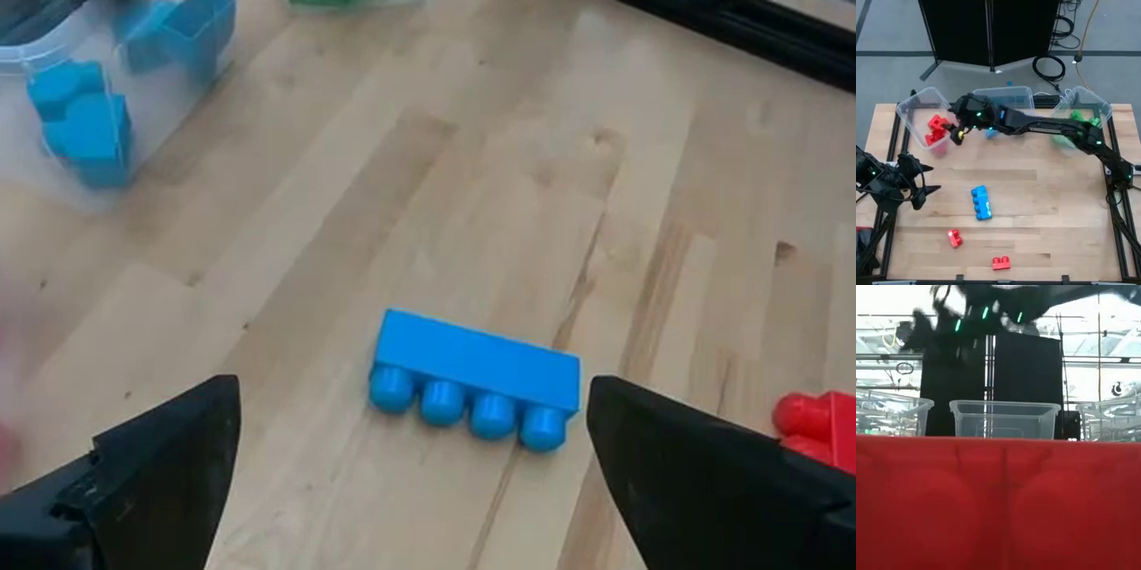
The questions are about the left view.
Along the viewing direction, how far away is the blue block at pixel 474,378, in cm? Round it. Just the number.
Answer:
35
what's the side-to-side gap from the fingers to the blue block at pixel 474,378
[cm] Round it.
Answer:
6 right
